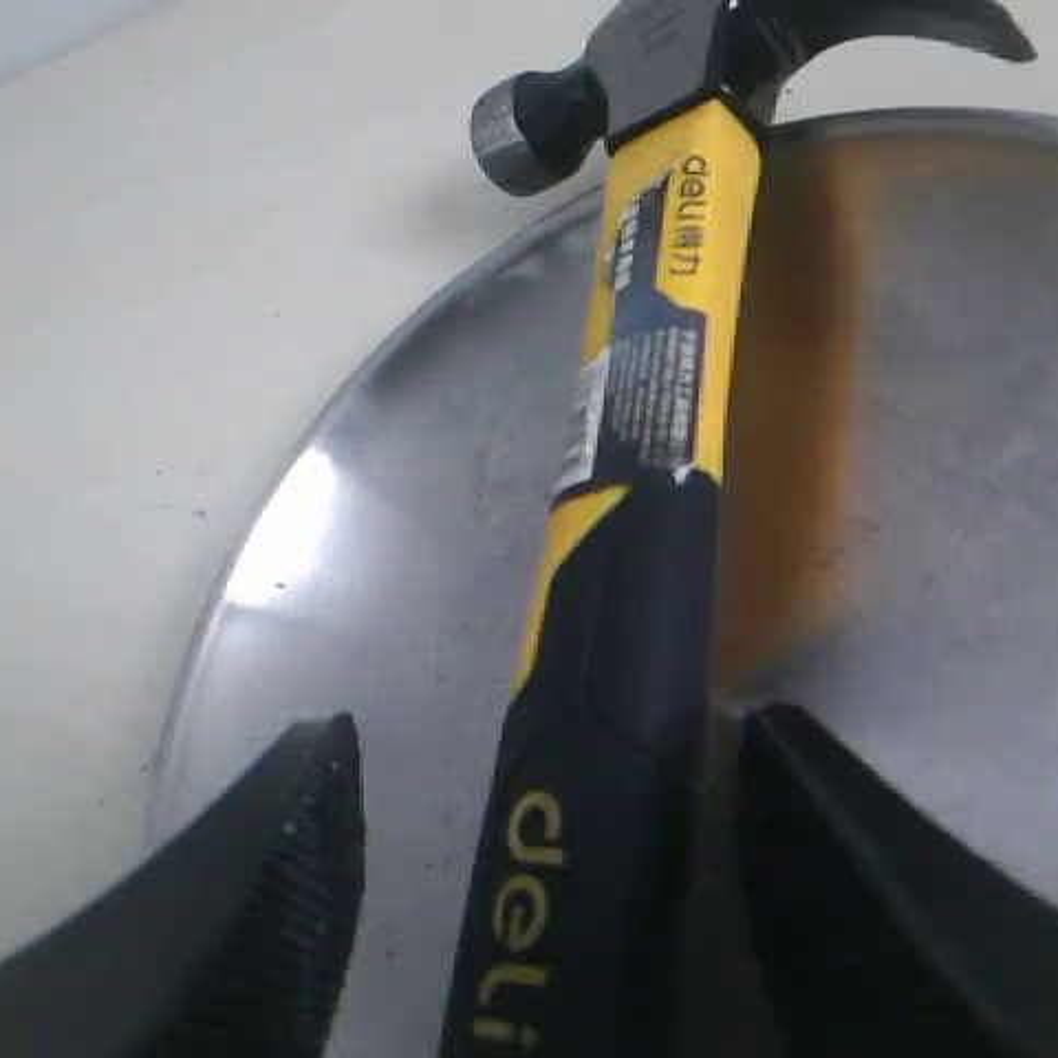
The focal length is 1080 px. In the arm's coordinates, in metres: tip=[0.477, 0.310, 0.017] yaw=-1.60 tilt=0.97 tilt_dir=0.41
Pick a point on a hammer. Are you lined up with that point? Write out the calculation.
Hammer: pixel (666, 289)
Spot straight below the gripper: (554, 791)
Gap right in the picture ≈ 0.013 m
Gap up in the picture ≈ 0.068 m
Picture right, in the arm's axes = (cos(yaw), sin(yaw)) = (cos(-1.60), sin(-1.60)) = (-0.029, -1.000)
Picture up, in the arm's axes = (-sin(yaw), cos(yaw)) = (1.000, -0.029)
Move = gap right × picture right + gap up × picture up = 0.013 × (-0.029, -1.000) + 0.068 × (1.000, -0.029) = (0.068, -0.015) m
New position = tip + move = (0.477, 0.310) + (0.068, -0.015) = (0.545, 0.295) m
Distance to move = √(0.068² + (-0.015)²) = 0.070 m
Lined up (within 0.02 m)? 0.070 ≥ 0.02, so no
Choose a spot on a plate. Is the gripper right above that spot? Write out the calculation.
Plate: pixel (986, 441)
Spot straight below the gripper: (554, 791)
Gap right in the picture ≈ 0.046 m
Gap up in the picture ≈ 0.052 m
Picture right, in the arm's axes = (cos(yaw), sin(yaw)) = (cos(-1.60), sin(-1.60)) = (-0.029, -1.000)
Picture up, in the arm's axes = (-sin(yaw), cos(yaw)) = (1.000, -0.029)
Move = gap right × picture right + gap up × picture up = 0.046 × (-0.029, -1.000) + 0.052 × (1.000, -0.029) = (0.051, -0.048) m
New position = tip + move = (0.477, 0.310) + (0.051, -0.048) = (0.528, 0.262) m
Distance to move = √(0.051² + (-0.048)²) = 0.070 m
Lined up (within 0.02 m)? 0.070 ≥ 0.02, so no
